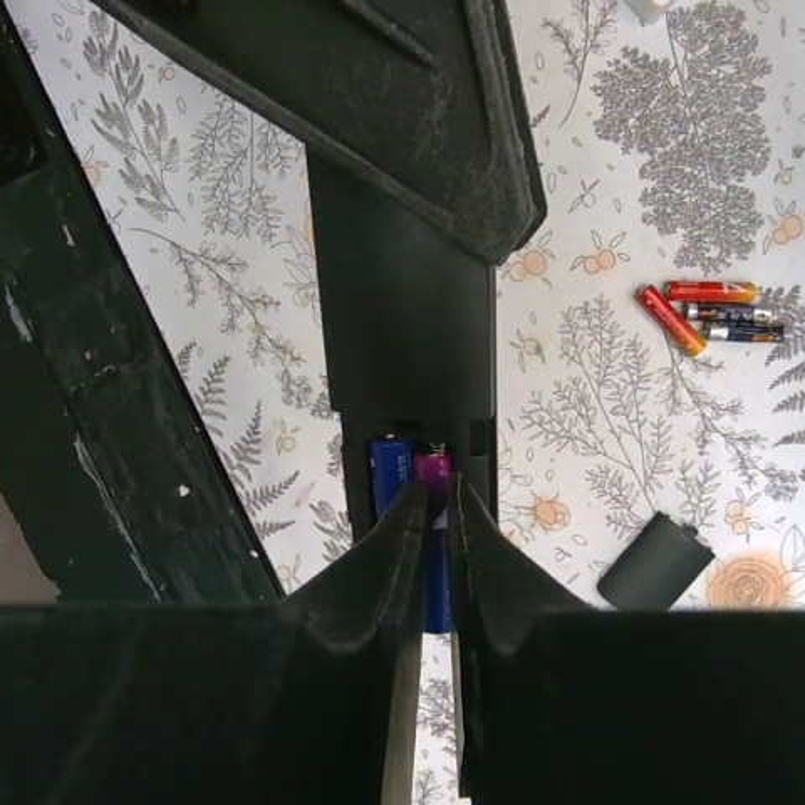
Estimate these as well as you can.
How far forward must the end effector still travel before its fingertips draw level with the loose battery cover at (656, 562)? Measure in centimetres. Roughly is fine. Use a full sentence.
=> Along where the gripper points, the separation between its tips and the loose battery cover at (656, 562) is 8 cm.
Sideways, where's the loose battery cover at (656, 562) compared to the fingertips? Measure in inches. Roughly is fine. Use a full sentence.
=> In the left-right direction, the loose battery cover at (656, 562) is displaced from the claw by 5 in right.
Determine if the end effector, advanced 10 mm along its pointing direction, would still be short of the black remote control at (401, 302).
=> yes
